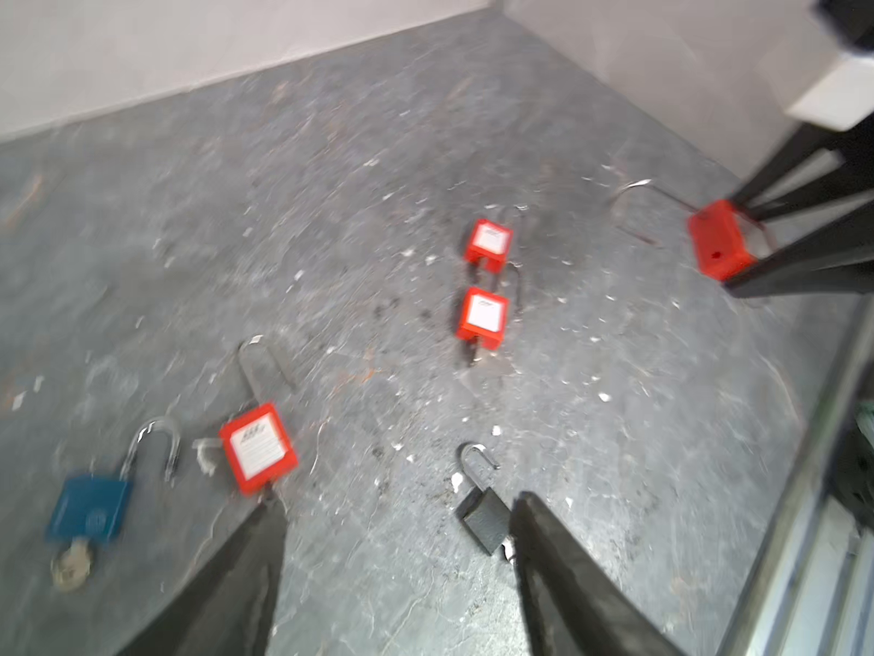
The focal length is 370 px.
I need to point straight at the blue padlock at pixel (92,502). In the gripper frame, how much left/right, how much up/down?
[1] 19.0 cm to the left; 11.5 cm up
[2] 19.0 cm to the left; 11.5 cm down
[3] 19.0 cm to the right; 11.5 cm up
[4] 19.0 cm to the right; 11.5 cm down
[2] 19.0 cm to the left; 11.5 cm down
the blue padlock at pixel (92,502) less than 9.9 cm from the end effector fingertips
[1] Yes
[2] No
[2] No
